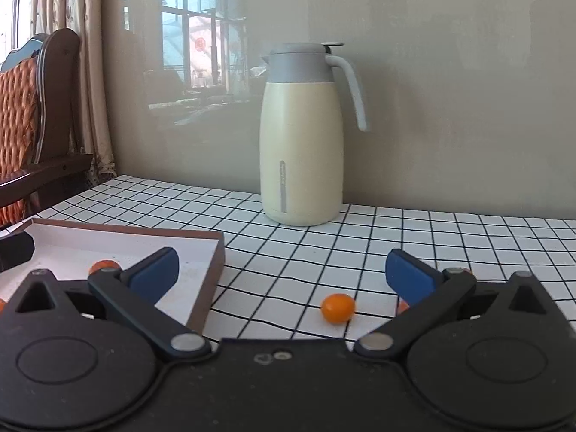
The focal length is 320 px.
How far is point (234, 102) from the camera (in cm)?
62.5
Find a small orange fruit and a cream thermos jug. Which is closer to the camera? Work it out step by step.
Small orange fruit: at (337, 308), depth ≈ 27.9 cm
Cream thermos jug: at (302, 134), depth ≈ 44.7 cm
Compare the depths: 27.9 < 44.7
Closer: small orange fruit
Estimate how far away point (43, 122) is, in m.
0.61
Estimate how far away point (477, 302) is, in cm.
7.5
